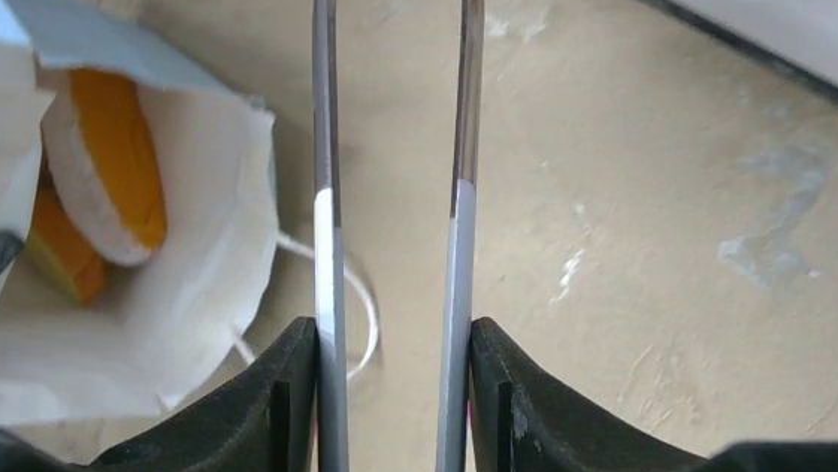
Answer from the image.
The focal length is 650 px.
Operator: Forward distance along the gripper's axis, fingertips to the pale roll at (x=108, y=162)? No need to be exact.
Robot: ~24 centimeters
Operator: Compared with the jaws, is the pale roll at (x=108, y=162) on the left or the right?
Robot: Left
